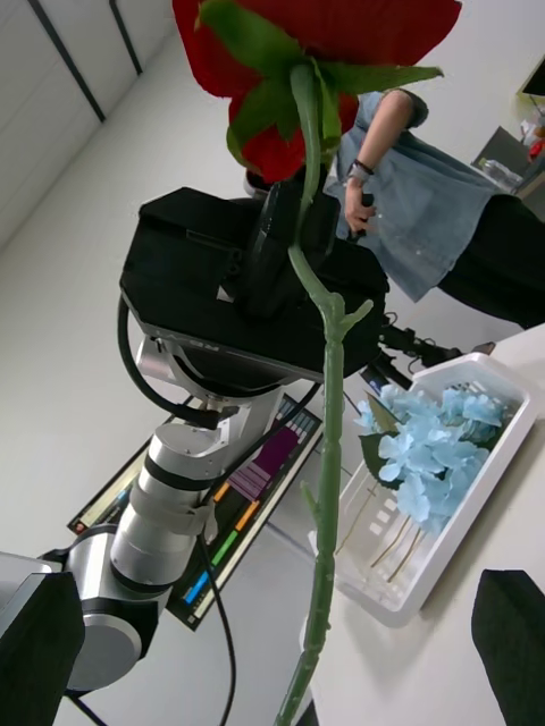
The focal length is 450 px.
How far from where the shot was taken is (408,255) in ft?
5.13

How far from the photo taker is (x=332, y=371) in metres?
0.13

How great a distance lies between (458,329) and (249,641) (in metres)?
1.96

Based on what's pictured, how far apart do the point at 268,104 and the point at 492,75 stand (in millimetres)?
2921

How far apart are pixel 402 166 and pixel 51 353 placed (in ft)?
6.21

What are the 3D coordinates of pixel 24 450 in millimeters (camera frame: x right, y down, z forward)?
(-1217, 434, 2227)

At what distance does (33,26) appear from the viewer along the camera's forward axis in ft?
6.15

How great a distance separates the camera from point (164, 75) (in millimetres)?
2571

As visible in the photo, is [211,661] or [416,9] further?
[211,661]

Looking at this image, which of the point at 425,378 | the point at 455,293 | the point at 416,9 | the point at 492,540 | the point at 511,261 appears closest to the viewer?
the point at 416,9

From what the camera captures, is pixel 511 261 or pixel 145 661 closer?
pixel 511 261

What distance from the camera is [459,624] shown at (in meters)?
0.48

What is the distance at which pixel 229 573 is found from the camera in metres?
1.82

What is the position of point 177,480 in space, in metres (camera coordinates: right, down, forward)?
(-0.074, 0.096, 0.369)

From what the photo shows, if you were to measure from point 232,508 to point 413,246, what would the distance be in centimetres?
130.9

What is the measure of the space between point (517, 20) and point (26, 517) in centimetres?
365.0

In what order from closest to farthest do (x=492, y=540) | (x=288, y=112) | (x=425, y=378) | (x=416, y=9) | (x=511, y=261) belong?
(x=416, y=9) → (x=288, y=112) → (x=492, y=540) → (x=425, y=378) → (x=511, y=261)

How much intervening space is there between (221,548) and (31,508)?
102.3cm

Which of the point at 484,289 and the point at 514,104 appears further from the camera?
the point at 514,104

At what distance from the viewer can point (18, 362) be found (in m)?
2.31

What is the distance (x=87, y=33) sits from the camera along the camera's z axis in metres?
2.11

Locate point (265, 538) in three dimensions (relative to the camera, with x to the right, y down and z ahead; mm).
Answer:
(-8, 902, 2311)

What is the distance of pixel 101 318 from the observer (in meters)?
2.36
